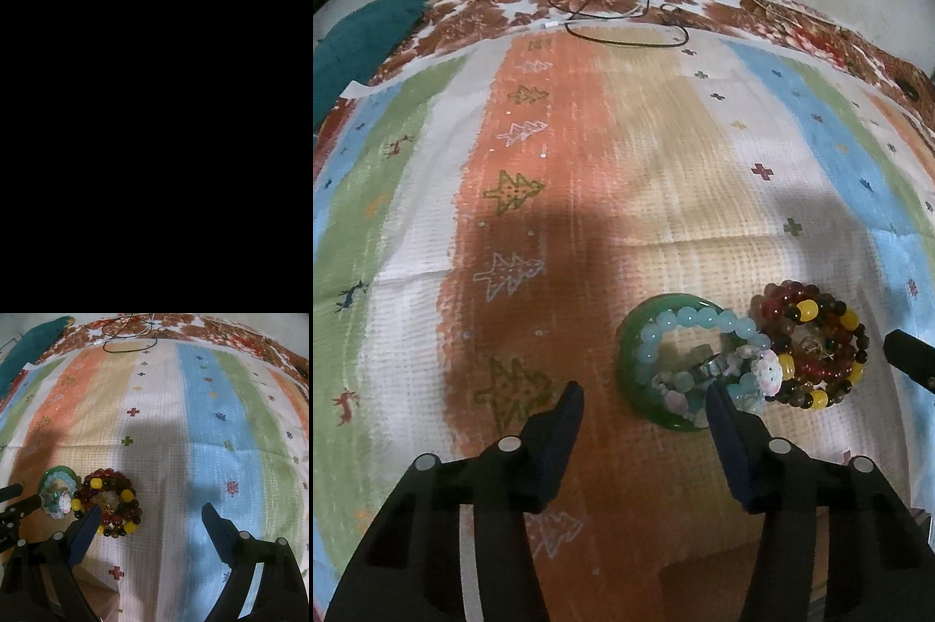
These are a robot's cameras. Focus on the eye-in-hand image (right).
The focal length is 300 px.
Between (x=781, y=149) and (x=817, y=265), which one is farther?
(x=781, y=149)

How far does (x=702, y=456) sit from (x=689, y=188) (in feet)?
0.555

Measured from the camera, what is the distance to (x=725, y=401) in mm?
97

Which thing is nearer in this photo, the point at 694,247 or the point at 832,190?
the point at 694,247

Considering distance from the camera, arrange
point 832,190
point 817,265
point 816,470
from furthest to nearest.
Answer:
point 832,190 > point 817,265 > point 816,470

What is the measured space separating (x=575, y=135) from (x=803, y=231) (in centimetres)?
18.8

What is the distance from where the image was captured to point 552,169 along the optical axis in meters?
0.190

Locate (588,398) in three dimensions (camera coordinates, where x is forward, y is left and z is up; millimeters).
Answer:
(141, 18, -42)

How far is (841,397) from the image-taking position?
0.476ft

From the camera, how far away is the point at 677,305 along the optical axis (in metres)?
0.162

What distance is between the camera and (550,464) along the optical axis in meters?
0.076

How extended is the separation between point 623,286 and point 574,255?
1.32 inches

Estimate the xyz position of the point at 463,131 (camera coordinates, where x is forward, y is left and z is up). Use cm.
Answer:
(20.2, 14.5, 15.9)

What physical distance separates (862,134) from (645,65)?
1.022 ft

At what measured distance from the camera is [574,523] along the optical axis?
4.56 inches

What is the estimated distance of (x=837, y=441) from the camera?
14.0 centimetres

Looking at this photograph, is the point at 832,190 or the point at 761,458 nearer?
the point at 761,458

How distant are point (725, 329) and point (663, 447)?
0.070 meters

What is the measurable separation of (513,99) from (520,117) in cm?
3.9

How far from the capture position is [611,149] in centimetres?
20.0

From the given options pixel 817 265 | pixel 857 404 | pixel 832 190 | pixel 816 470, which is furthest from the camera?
pixel 832 190

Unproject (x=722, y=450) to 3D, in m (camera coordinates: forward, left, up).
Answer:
(0.087, -0.032, -0.046)

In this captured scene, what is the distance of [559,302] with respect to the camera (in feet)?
0.517
